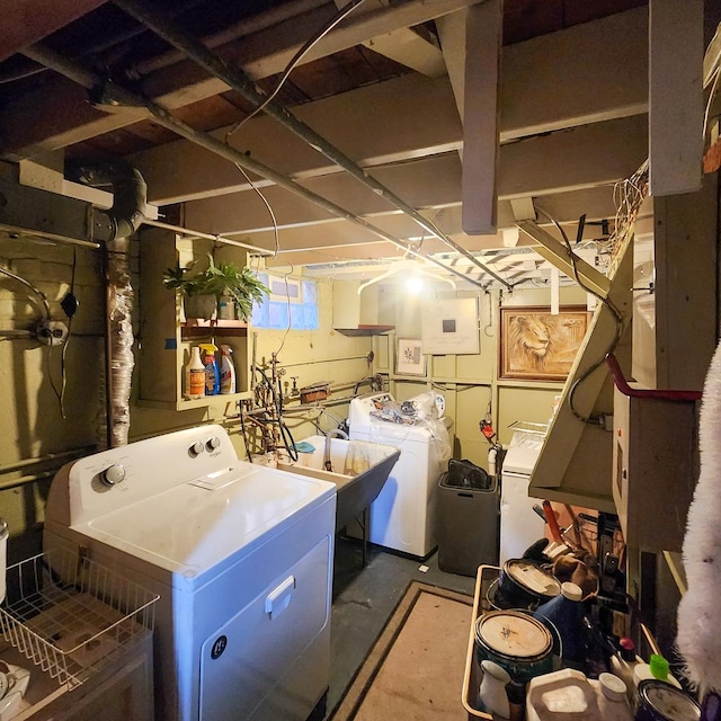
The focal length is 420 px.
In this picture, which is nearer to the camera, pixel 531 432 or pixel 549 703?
pixel 549 703

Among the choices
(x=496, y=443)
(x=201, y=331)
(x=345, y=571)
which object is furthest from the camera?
(x=496, y=443)

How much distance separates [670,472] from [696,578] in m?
0.43

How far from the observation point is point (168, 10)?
80cm

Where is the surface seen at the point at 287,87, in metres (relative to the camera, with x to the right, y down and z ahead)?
(-0.20, -0.77, 1.17)

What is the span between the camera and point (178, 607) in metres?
1.20

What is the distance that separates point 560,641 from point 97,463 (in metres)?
1.61

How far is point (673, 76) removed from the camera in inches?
21.6

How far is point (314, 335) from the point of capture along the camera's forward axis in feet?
11.6

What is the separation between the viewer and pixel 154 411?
2.14 m

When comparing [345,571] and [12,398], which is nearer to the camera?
[12,398]

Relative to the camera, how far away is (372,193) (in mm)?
1615

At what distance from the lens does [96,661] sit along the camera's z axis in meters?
1.12

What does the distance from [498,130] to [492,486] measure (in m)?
2.99

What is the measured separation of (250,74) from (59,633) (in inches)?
62.2

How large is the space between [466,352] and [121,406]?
3.19 metres

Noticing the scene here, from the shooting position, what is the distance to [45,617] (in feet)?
4.29

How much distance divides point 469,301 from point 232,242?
8.64ft

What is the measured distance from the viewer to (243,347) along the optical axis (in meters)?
2.32

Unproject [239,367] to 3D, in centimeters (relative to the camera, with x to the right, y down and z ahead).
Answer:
(-68, 4, 232)

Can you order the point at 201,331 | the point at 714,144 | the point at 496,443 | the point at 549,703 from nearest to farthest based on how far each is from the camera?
1. the point at 714,144
2. the point at 549,703
3. the point at 201,331
4. the point at 496,443

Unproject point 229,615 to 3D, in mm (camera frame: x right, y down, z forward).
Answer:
(-413, 804, 1309)

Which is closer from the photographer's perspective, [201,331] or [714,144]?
[714,144]
